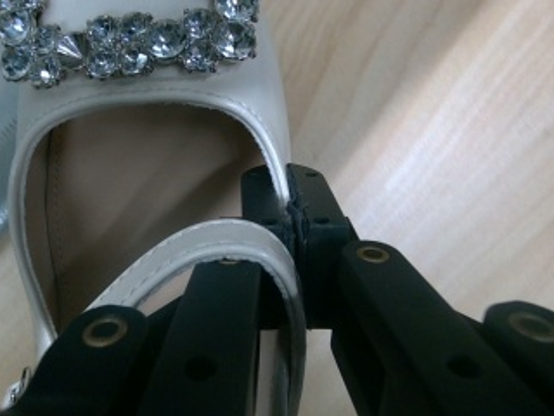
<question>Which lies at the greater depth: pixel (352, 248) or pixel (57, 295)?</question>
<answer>Pixel (57, 295) lies farther out.</answer>
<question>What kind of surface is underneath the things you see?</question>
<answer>A light wood-grain surface.</answer>
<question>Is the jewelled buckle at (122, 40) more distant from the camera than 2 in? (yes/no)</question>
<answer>yes</answer>
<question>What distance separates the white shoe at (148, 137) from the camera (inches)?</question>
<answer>6.2 in from the camera.</answer>
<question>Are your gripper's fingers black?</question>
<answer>Yes, they're black.</answer>
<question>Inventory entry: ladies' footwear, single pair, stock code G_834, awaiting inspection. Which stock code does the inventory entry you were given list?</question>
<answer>G_834</answer>
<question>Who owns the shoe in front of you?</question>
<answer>I can't tell from the photo.</answer>
